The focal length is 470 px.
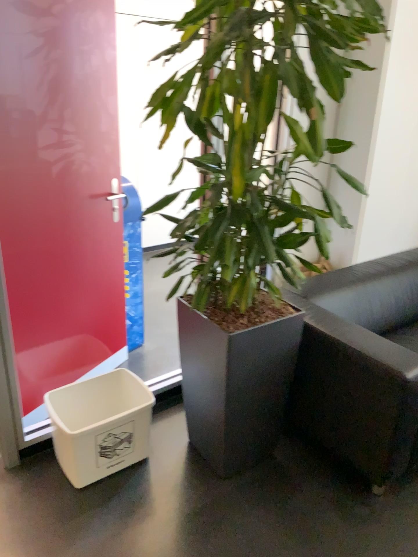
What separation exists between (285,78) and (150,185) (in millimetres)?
3283

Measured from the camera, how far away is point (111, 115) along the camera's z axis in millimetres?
2348

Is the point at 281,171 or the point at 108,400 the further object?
the point at 108,400

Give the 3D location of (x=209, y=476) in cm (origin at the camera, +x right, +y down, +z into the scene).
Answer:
(0, 89, 203)

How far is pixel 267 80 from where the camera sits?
135 cm

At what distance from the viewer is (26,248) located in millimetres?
2041

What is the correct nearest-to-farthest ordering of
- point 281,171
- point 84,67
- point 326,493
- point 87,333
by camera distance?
point 281,171, point 326,493, point 84,67, point 87,333

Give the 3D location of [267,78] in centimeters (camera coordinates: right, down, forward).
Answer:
(17, -56, 135)

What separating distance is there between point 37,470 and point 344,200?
2028 millimetres

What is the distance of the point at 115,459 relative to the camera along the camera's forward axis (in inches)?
78.8

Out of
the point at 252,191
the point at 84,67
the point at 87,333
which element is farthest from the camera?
the point at 87,333

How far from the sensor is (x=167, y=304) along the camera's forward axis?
3506mm

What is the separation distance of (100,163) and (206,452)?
149 cm

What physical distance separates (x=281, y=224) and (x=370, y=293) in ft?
3.64

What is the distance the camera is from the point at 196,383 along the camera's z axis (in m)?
1.97

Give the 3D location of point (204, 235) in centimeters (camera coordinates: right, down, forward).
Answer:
(-1, -13, 158)

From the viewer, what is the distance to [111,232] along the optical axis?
2602 mm

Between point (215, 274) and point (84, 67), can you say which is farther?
point (84, 67)

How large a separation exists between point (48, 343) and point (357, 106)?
201cm

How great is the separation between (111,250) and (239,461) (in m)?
1.32

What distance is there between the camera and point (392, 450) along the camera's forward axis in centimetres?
184

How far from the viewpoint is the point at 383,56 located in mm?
2346

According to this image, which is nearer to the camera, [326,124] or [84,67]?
[84,67]
